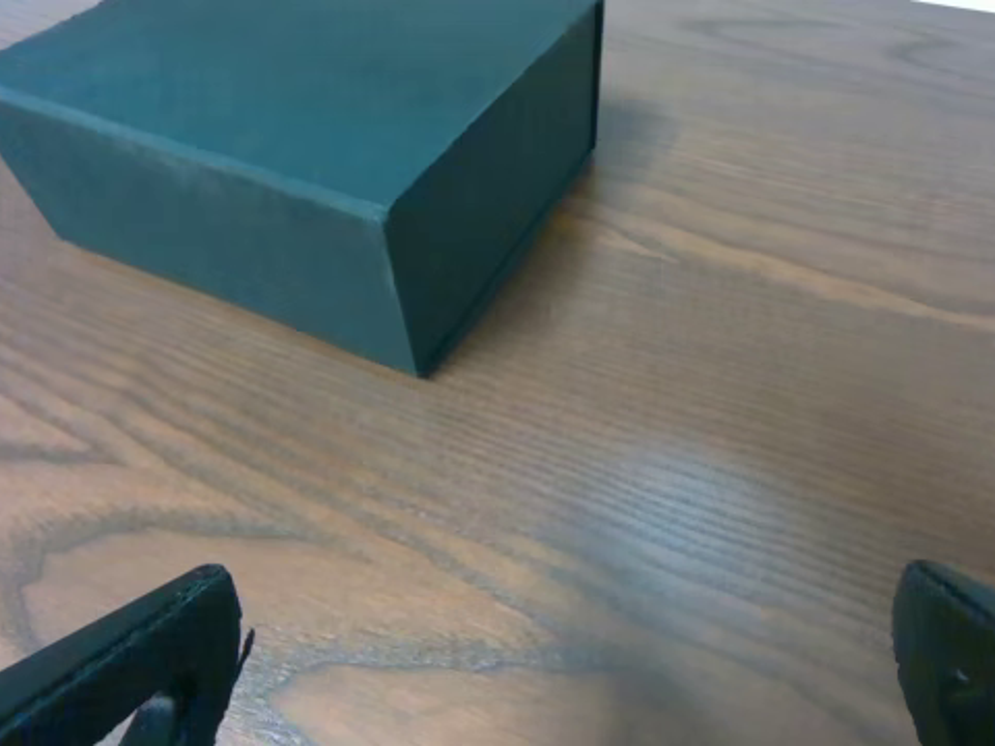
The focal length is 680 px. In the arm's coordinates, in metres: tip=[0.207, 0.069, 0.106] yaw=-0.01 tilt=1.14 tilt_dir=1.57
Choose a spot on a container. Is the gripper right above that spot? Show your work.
Container: at (272, 146)
Spot straight below the gripper: below the picture
Offset right in the picture ≈ -0.097 m
Offset up in the picture ≈ 0.170 m
Picture right, in the arm's axes = (cos(yaw), sin(yaw)) = (cos(-0.01), sin(-0.01)) = (1.000, -0.010)
Picture up, in the arm's axes = (-sin(yaw), cos(yaw)) = (0.010, 1.000)
Move = offset right × picture right + offset up × picture up = -0.097 × (1.000, -0.010) + 0.170 × (0.010, 1.000) = (-0.095, 0.171) m
New position = tip + move = (0.207, 0.069) + (-0.095, 0.171) = (0.112, 0.240) m
Distance to move = √((-0.095)² + 0.171²) = 0.196 m
Lined up (within 0.02 m)? 0.196 ≥ 0.02, so no
